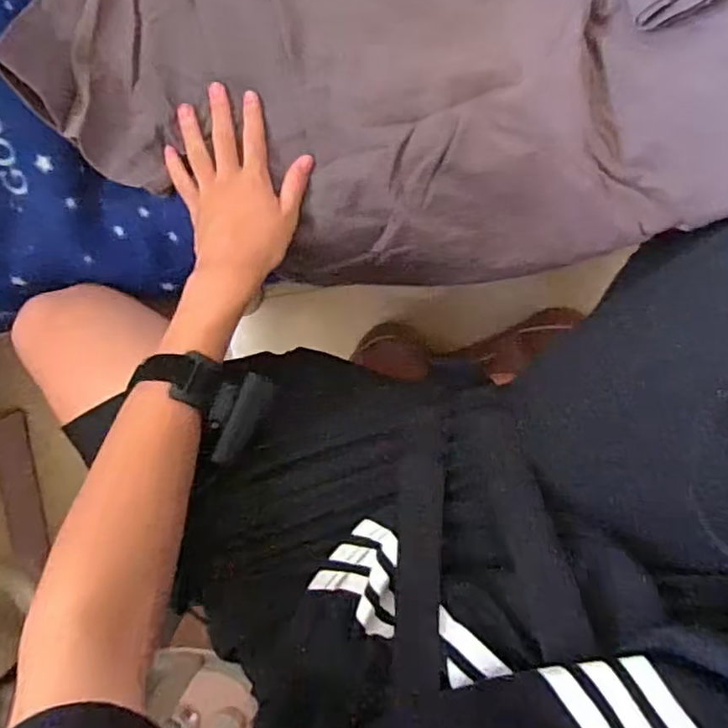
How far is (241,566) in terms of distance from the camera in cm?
46.2

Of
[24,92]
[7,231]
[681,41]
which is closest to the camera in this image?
[681,41]

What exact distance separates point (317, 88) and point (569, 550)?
0.402 meters

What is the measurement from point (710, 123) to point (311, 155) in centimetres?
32.6

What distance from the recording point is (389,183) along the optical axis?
0.493 meters

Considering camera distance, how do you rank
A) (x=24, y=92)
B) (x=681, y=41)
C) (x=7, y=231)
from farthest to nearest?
1. (x=7, y=231)
2. (x=24, y=92)
3. (x=681, y=41)

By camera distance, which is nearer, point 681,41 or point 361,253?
point 681,41

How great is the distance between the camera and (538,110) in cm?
44.2

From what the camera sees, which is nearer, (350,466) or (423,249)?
(350,466)

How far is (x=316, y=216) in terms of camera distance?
1.688 ft

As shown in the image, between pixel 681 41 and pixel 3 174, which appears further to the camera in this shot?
pixel 3 174

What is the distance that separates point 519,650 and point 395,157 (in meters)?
0.362

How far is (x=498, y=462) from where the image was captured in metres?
0.455

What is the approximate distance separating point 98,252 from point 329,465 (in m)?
0.289

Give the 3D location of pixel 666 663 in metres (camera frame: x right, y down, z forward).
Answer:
(0.171, 0.162, 0.364)

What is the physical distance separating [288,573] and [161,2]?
48.2cm

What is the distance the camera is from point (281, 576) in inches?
18.09

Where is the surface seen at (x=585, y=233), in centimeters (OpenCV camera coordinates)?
(19.5, -11.7, 50.3)

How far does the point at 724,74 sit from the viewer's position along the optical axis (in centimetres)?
42.0

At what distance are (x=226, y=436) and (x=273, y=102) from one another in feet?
0.926

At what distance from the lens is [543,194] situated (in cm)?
48.3

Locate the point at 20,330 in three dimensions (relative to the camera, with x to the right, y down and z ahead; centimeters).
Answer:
(-29.6, -3.5, 53.3)

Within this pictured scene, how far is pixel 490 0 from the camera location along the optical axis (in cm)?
43.9
